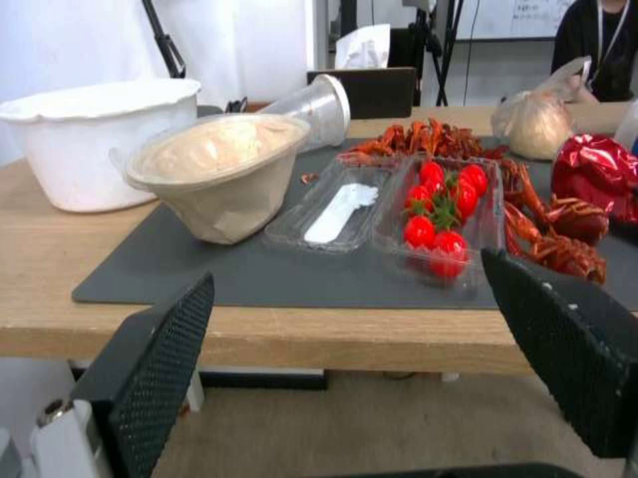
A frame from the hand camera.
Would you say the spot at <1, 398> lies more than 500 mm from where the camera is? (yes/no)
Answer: Yes
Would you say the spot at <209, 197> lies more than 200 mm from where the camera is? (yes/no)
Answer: Yes
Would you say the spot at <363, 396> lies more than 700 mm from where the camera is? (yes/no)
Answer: Yes
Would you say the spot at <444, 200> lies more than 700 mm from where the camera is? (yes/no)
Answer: No
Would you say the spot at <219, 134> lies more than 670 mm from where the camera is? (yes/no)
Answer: No
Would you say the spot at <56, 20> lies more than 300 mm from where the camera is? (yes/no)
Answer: Yes
